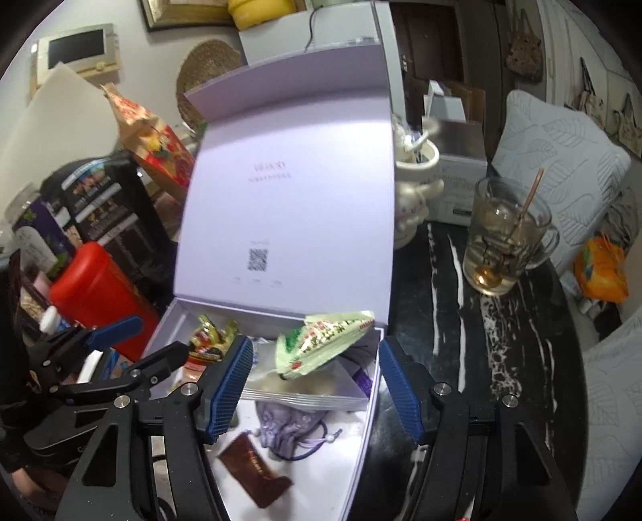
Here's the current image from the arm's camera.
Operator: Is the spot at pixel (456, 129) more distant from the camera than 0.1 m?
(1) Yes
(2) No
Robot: 1
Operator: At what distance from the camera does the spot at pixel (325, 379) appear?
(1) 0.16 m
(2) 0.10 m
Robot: 1
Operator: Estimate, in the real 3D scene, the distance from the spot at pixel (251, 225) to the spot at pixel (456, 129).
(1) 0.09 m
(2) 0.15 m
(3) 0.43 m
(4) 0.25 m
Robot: 4
